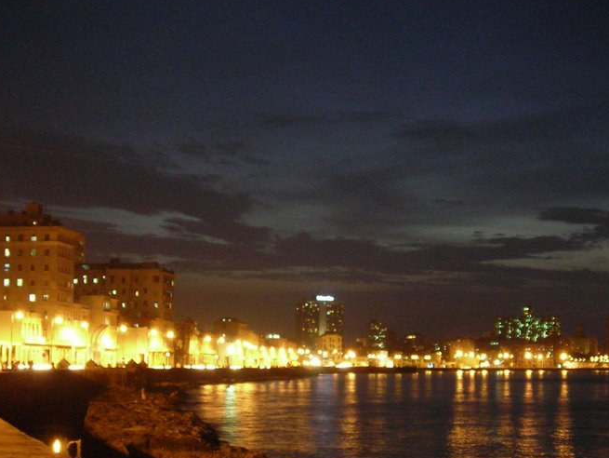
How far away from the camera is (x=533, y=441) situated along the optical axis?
1969 inches

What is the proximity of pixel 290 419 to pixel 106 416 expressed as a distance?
2253cm

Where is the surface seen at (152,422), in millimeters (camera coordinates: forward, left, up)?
(43723, 7525, -9532)

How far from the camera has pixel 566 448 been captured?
47.0 metres

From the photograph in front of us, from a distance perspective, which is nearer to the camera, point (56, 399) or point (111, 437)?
point (111, 437)

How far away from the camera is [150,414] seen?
47870 millimetres

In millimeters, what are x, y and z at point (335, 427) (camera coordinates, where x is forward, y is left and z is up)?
(58208, -2020, -13088)

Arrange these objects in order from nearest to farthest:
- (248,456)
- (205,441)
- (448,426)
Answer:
(248,456), (205,441), (448,426)

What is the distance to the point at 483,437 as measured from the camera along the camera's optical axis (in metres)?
52.2

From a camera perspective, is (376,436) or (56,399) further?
(56,399)

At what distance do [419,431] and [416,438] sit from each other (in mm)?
5595

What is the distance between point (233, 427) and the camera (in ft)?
188

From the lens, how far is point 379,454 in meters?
41.8

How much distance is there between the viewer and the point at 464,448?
1785 inches

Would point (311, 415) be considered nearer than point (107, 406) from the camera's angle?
No

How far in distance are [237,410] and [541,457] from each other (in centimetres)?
4005

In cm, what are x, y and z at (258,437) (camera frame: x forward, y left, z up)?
(5046, 260, -1193)

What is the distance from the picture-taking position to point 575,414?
258 ft

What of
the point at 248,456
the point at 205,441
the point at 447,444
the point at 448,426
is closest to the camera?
the point at 248,456

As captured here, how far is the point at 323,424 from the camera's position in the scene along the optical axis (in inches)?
2376

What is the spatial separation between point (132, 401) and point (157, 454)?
1277 inches

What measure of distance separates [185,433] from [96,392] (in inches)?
1493

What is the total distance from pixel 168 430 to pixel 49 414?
67.4ft
